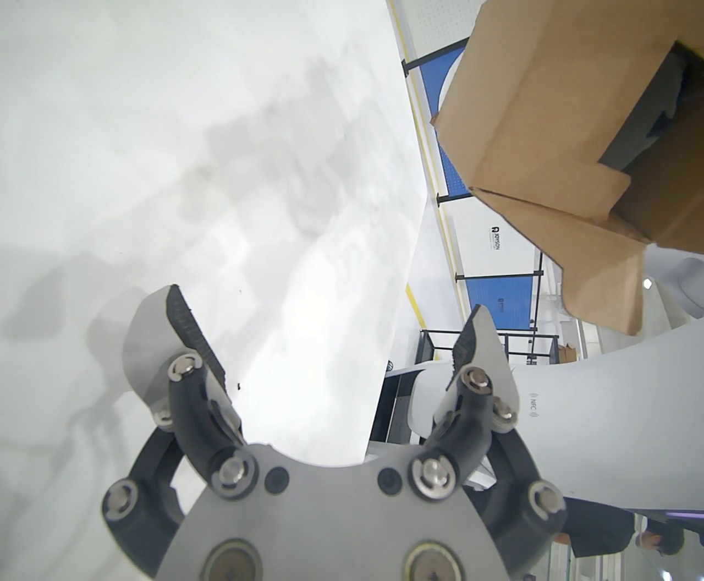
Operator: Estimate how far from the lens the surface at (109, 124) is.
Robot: Looking through the camera, the surface at (109, 124) is about 11 centimeters away.
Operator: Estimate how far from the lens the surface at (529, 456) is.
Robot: Looking through the camera, the surface at (529, 456) is about 7 centimeters away.
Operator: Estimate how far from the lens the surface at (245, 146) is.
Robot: Looking through the camera, the surface at (245, 146) is about 18 centimeters away.
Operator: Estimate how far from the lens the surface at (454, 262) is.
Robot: Looking through the camera, the surface at (454, 262) is about 376 centimeters away.
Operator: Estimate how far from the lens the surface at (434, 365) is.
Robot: Looking through the camera, the surface at (434, 365) is about 61 centimeters away.
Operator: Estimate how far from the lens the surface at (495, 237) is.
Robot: Looking through the camera, the surface at (495, 237) is about 329 centimeters away.
